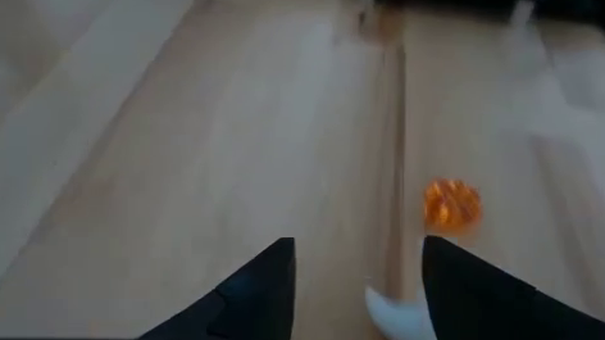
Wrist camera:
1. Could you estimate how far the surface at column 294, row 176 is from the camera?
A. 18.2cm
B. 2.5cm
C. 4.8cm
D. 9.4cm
A
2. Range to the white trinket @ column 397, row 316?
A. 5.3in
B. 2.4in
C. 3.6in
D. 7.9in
A
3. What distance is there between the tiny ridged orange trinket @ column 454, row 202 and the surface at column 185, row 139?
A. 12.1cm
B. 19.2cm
A
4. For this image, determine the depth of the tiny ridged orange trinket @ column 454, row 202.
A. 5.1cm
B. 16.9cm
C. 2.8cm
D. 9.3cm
B
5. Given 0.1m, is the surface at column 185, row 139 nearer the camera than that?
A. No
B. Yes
A
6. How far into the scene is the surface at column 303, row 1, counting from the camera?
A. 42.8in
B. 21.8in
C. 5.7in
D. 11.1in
D
